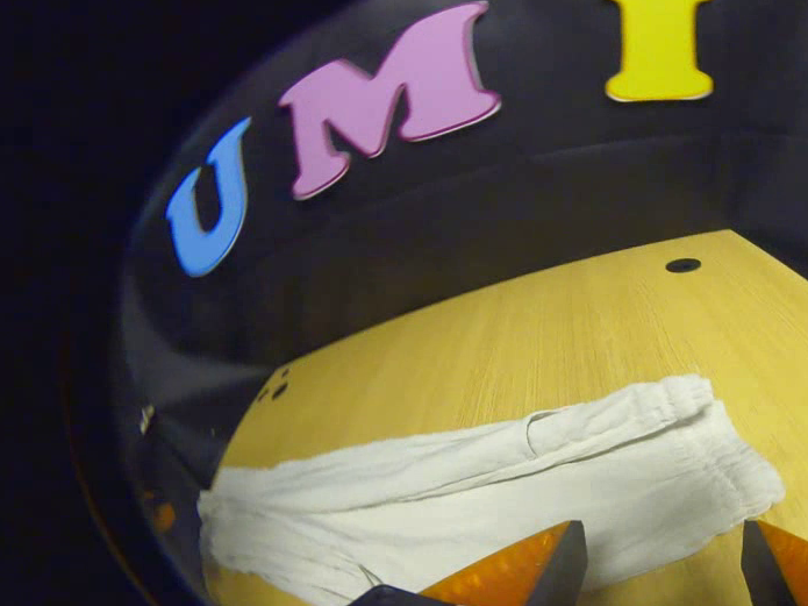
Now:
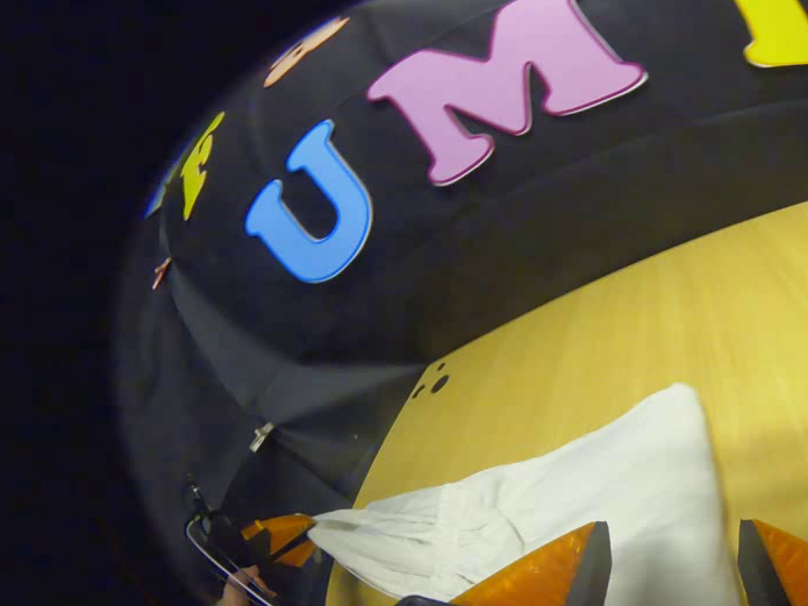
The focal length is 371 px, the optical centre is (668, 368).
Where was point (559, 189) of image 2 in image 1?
[403, 211]
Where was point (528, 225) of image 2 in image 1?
[370, 244]
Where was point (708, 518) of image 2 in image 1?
hidden
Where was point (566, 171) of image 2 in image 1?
[413, 194]
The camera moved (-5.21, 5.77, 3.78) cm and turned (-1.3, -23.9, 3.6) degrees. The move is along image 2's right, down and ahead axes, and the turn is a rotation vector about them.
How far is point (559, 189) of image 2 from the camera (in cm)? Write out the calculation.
In image 1: (403, 211)
Lens distortion: too large to triangulate
Depth by eye ≈ 53.2 cm
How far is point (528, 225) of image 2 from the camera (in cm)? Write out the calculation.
In image 1: (370, 244)
Lens distortion: too large to triangulate
Depth by eye ≈ 57.4 cm
